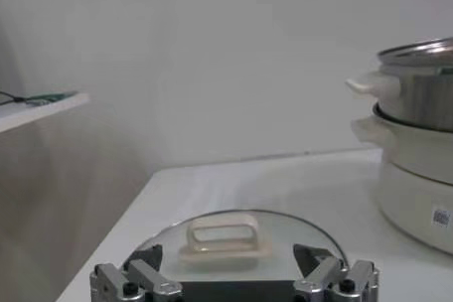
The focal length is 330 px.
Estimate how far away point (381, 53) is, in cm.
43.8
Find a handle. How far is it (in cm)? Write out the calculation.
Position in the image: (375, 83)
Edges: (352, 78), (401, 90)
Size in the image = √((401 - 352)² + (90 - 78)²) = 50 px
Actual size ≈ 6.1 cm
Depth = focal length · actual size / size in the image = 330 · 6.1 / 50 = 40.3 cm
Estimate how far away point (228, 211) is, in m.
0.549
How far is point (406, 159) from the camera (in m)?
0.377
